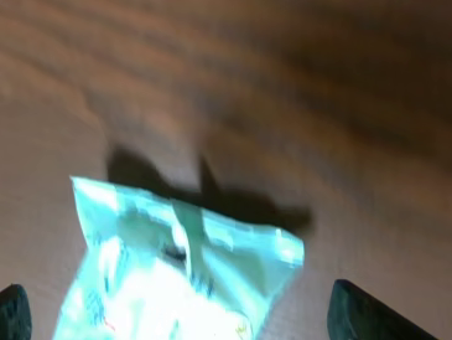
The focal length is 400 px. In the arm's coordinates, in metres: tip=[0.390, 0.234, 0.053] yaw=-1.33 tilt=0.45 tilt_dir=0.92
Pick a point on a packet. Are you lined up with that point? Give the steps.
Packet: at (185, 274)
Spot straight below the gripper: (206, 269)
Error right in the picture ≈ -0.007 m
Error up in the picture ≈ -0.001 m
Picture right, in the arm's axes = (cos(yaw), sin(yaw)) = (cos(-1.33), sin(-1.33)) = (0.238, -0.971)
Picture up, in the arm's axes = (-sin(yaw), cos(yaw)) = (0.971, 0.238)
Move = error right * picture right + error up * picture up = -0.007 * (0.238, -0.971) + (-0.001) * (0.971, 0.238) = (-0.003, 0.007) m
New position = tip + move = (0.390, 0.234) + (-0.003, 0.007) = (0.387, 0.241) m
Length of the move = sqrt((-0.003)^2 + 0.007^2) = 0.008 m
Lined up (within 0.02 m)? 0.008 < 0.02, so yes
